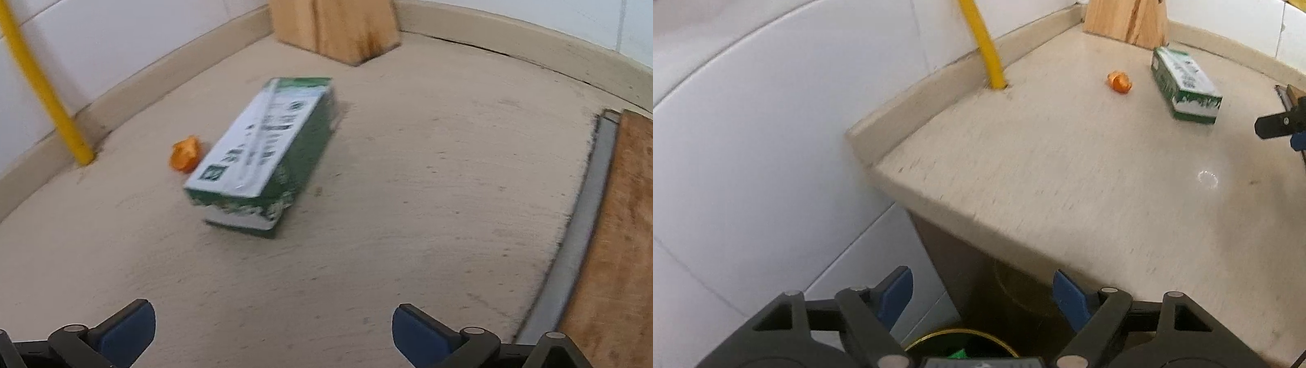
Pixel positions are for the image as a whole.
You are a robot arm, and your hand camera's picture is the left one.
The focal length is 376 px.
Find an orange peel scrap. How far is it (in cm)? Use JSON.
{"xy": [187, 154], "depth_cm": 29.7}
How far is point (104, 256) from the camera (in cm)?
26.1
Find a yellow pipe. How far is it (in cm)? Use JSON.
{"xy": [21, 47], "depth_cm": 29.1}
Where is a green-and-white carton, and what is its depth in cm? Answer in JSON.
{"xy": [265, 158], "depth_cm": 22.1}
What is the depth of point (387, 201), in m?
0.228
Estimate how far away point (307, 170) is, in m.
0.258
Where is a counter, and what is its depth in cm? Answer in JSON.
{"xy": [326, 282], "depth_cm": 20.0}
